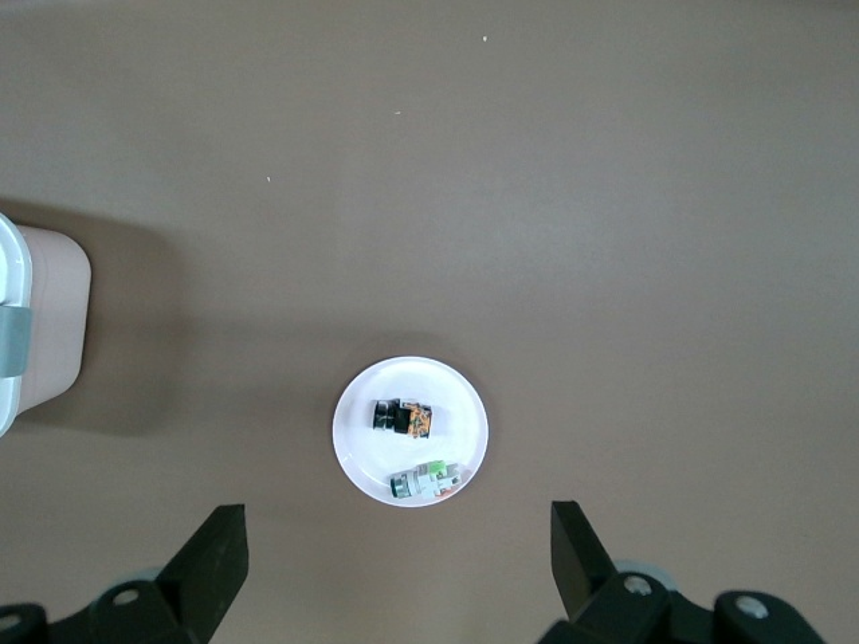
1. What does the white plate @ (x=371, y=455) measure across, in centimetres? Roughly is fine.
It measures about 18 centimetres.
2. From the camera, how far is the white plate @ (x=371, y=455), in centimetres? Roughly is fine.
Estimated at 63 centimetres.
